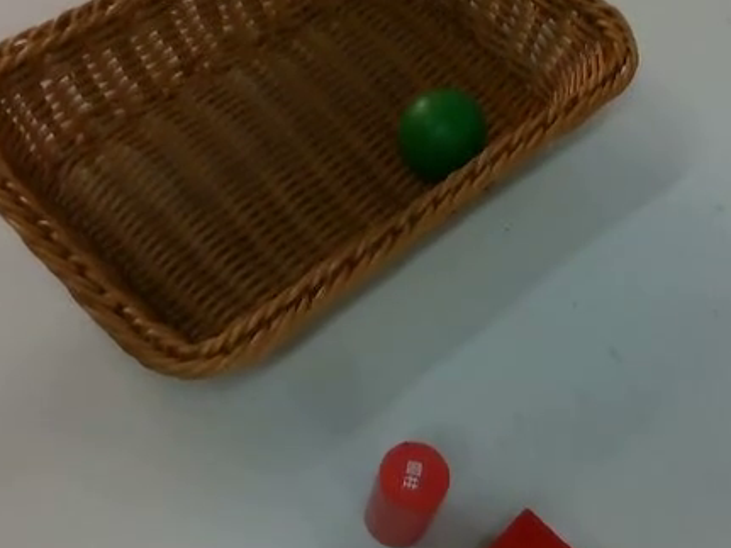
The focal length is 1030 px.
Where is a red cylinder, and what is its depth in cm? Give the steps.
Location: (412, 475)
Edges: (375, 484), (440, 506)
Size in pixels = √((440 − 375)² + (506 − 484)²) = 69 px
Actual size ≈ 2.7 cm
Distance = focal length × actual size ÷ size in pixels = 1030 × 2.7 ÷ 69 = 40.3 cm
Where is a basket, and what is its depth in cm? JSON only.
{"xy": [182, 139], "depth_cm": 52.7}
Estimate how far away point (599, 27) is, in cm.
51.9
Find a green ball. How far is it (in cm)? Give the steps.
Location: (443, 124)
Edges: (407, 165), (473, 99)
Size in pixels = √((473 − 407)² + (165 − 99)²) = 93 px
Actual size ≈ 4.5 cm
Distance = focal length × actual size ÷ size in pixels = 1030 × 4.5 ÷ 93 = 49.8 cm
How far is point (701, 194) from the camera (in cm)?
56.4
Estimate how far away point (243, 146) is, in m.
0.530
